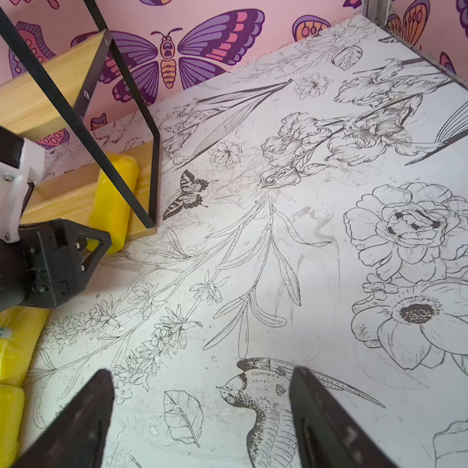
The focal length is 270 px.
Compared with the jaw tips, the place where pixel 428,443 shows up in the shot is lower.
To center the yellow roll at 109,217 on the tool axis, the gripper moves 4.6 in to the left and 2.0 in down.
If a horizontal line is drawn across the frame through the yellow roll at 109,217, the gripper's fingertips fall below it.
